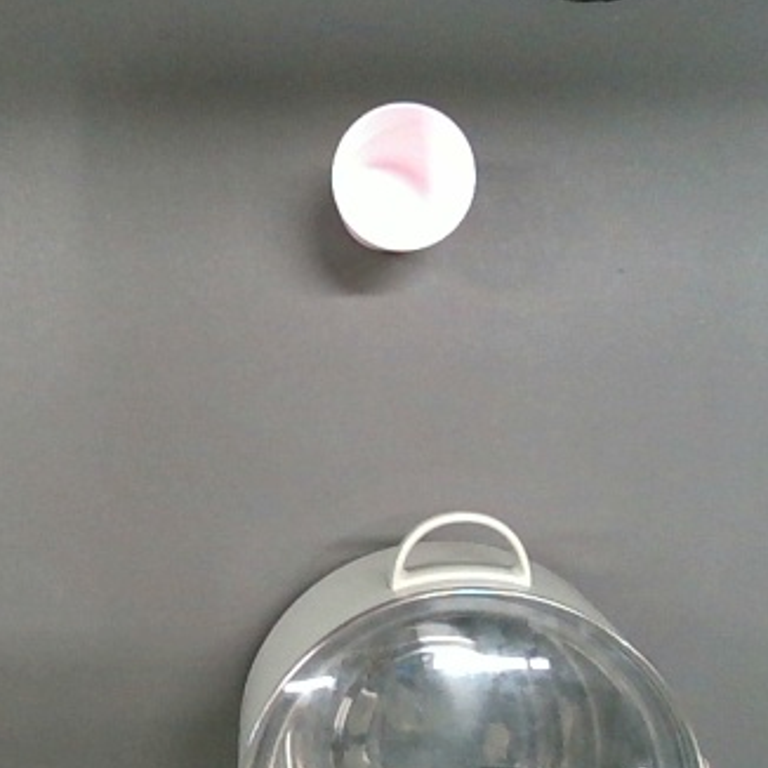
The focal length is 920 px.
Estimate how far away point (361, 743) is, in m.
0.570
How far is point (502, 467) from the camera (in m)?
0.580
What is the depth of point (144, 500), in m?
0.587
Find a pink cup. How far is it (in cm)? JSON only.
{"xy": [406, 175], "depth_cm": 55.8}
